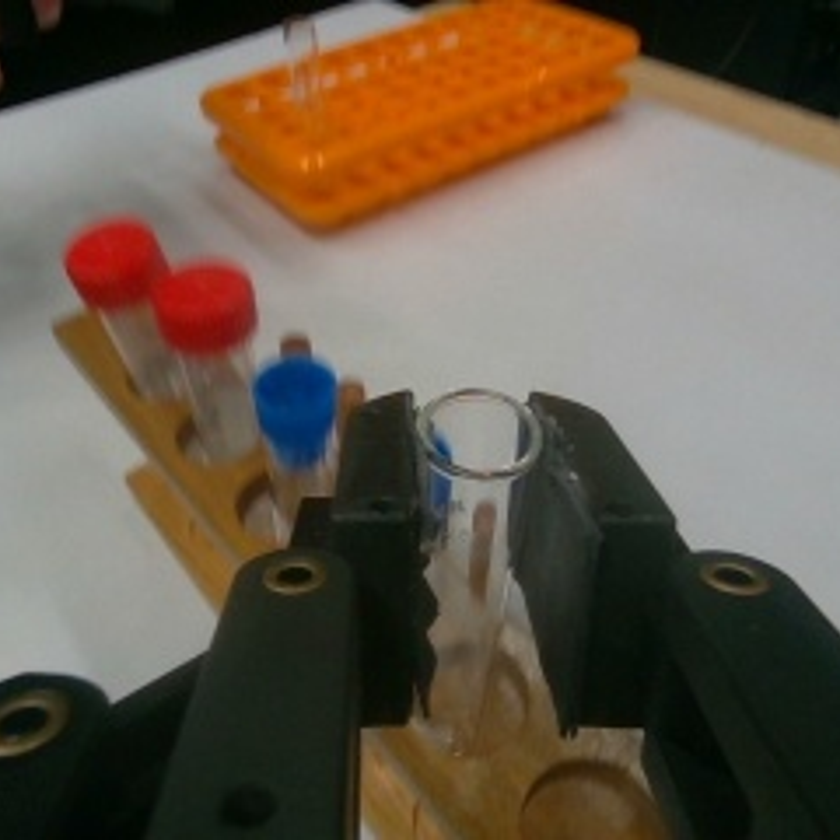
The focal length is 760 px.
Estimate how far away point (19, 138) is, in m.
0.530
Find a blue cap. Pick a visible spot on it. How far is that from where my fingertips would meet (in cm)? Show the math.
Where the fingertips would meet: pixel (454, 463), depth: about 11.2 cm
Blue cap: pixel (295, 390), depth: about 14.6 cm
Ahead = object depth - fingertip depth = 14.6 - 11.2 = 3.4 cm
Right of the fingertips: about -2.8 cm
Down from the fingertips: about -1.2 cm
Straight-line distance = sqrt(ahead^2 + right^2 + down^2) = sqrt(3.4^2 + (-2.8)^2 + (-1.2)^2) = 4.6 cm
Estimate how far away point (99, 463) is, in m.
0.305
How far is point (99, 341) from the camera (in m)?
0.218
